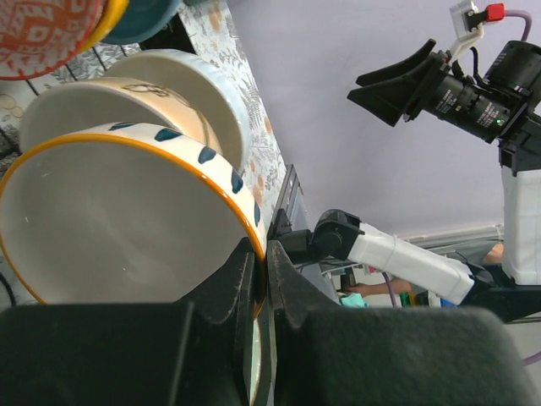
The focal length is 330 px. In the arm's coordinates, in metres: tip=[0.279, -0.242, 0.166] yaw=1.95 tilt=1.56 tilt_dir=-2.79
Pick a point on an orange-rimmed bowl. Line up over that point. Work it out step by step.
Orange-rimmed bowl: pixel (42, 33)
Going straight down, the gripper lands at: (136, 273)
Offset right in the picture ~ -0.094 m
Offset up in the picture ~ 0.078 m
Picture right, in the arm's axes = (cos(yaw), sin(yaw)) = (cos(1.95), sin(1.95)) = (-0.370, 0.929)
Picture up, in the arm's axes = (-sin(yaw), cos(yaw)) = (-0.929, -0.370)
Move = offset right * picture right + offset up * picture up = -0.094 * (-0.370, 0.929) + 0.078 * (-0.929, -0.370) = (-0.038, -0.116) m
Target = tip + move = (0.279, -0.242) + (-0.038, -0.116) = (0.241, -0.358) m
Length of the move = sqrt((-0.038)**2 + (-0.116)**2) = 0.122 m
Lined up to begin with (within 0.02 m)? 0.122 >= 0.02, so no
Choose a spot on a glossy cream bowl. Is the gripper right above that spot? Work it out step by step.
Glossy cream bowl: pixel (76, 106)
Going straight down, the gripper lands at: (136, 273)
Offset right in the picture ~ -0.065 m
Offset up in the picture ~ 0.060 m
Picture right, in the arm's axes = (cos(yaw), sin(yaw)) = (cos(1.95), sin(1.95)) = (-0.370, 0.929)
Picture up, in the arm's axes = (-sin(yaw), cos(yaw)) = (-0.929, -0.370)
Move = offset right * picture right + offset up * picture up = -0.065 * (-0.370, 0.929) + 0.060 * (-0.929, -0.370) = (-0.032, -0.083) m
Target = tip + move = (0.279, -0.242) + (-0.032, -0.083) = (0.247, -0.325) m
Length of the move = sqrt((-0.032)**2 + (-0.083)**2) = 0.089 m
Lined up (within 0.02 m)? 0.089 >= 0.02, so no
